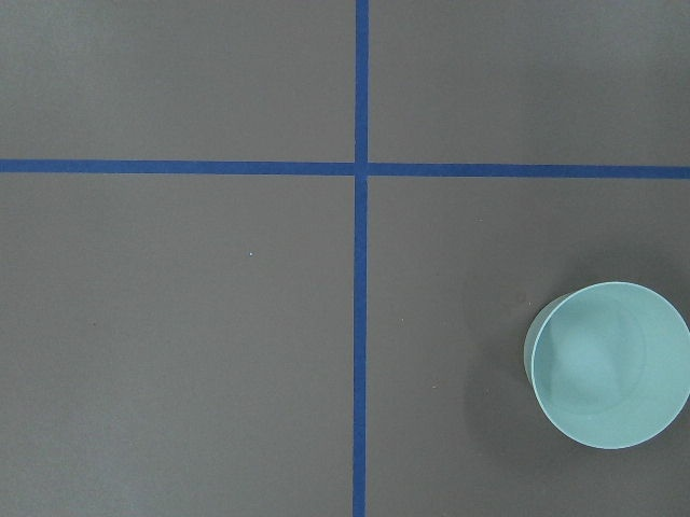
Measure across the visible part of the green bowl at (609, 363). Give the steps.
True size ≈ 12.2 cm
Edges: (583, 287), (641, 443)
Size in the image = √((641 − 583)² + (443 − 287)²) = 166 px
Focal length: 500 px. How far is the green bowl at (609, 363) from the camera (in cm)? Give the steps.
Depth = focal length × true size / size in the image = 500 × 12.2 / 166 = 36.7 cm
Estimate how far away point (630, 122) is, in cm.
39.9
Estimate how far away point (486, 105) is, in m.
0.396
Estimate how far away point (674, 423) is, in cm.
41.0
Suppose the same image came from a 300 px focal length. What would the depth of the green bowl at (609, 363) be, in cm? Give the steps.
Depth = focal length × true size / size in the image = 300 × 12.2 / 166 = 22.0 cm
